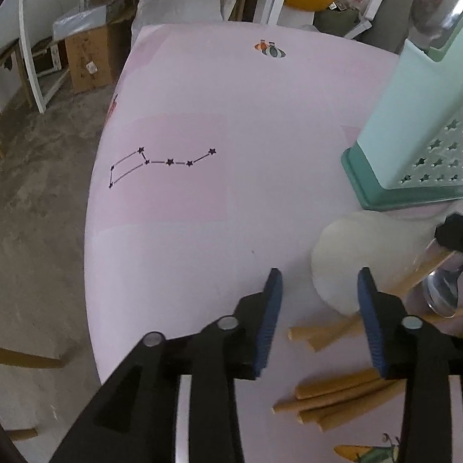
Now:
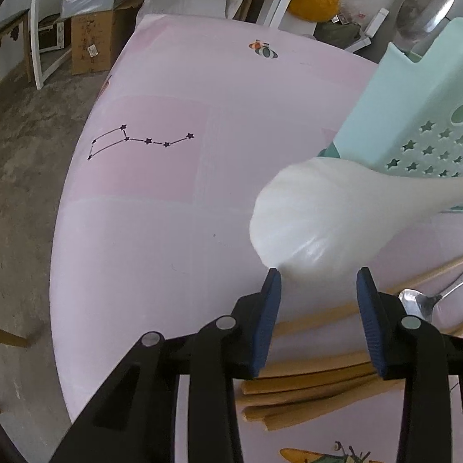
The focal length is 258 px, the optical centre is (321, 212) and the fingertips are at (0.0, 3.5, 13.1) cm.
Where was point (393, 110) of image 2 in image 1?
[419, 110]
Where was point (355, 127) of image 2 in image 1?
[379, 127]
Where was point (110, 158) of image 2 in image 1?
[132, 183]
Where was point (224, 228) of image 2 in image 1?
[260, 243]
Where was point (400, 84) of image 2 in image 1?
[422, 83]
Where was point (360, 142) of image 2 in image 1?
[386, 143]
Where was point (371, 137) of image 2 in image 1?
[396, 138]
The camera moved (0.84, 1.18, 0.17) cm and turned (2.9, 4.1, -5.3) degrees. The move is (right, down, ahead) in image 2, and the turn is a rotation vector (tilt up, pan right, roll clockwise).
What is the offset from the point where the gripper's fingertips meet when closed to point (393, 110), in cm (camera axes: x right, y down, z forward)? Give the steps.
Match in image 1: (419, 110)
Lens distortion: large, but it has little effect on this depth
With the camera's turn undone = (419, 110) rotated by (-2.9, -4.1, 5.3) degrees = (405, 135)
Parallax in y = 135 - 110 = 25 px
Pixels from centre = 135 - 212 = -77 px
Depth = (focal length · move down - pixels from centre · move ahead) / parallax = (258 · 1.18 - (-77) · 0.17) / 25 = (304.44 - (-13.09)) / 25 = 317.53 / 25 = 12.7 cm
Right of the camera ≈ 3.9 cm
Down from the camera ≈ -5.5 cm
Offset = (right, down, depth) - fingertips = (3.9, -5.5, 12.7) - (0.0, 3.5, 13.1) = (3.9, -9.0, -0.4) cm
Between the fingers? no
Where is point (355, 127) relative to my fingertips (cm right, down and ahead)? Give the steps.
Match in image 1: (379, 127)
Lens distortion: small
With the camera's turn undone = (379, 127) rotated by (-2.9, -4.1, 5.3) degrees = (366, 147)
Parallax in y = 147 - 127 = 20 px
Pixels from centre = 147 - 212 = -65 px
Depth = (focal length · move down - pixels from centre · move ahead) / parallax = (258 · 1.18 - (-65) · 0.17) / 20 = (304.44 - (-11.05)) / 20 = 315.49 / 20 = 15.8 cm
Right of the camera ≈ 2.2 cm
Down from the camera ≈ -5.5 cm
Offset = (right, down, depth) - fingertips = (2.2, -5.5, 15.8) - (0.0, 3.5, 13.1) = (2.2, -9.0, 2.7) cm
Between the fingers? no
